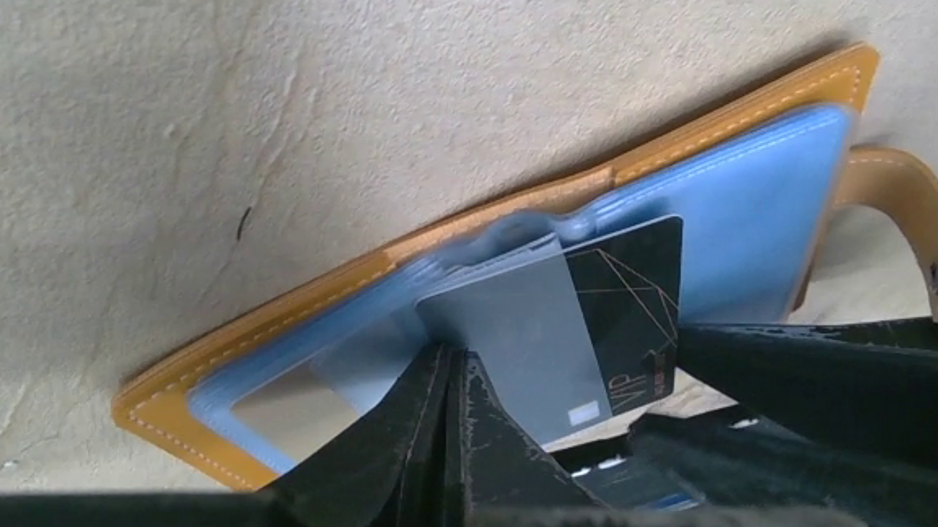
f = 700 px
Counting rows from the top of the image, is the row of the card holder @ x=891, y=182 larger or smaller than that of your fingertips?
Smaller
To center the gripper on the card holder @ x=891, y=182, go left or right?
Right
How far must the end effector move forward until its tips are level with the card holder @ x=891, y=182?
Approx. 4.8 cm
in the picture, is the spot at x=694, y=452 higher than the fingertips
No
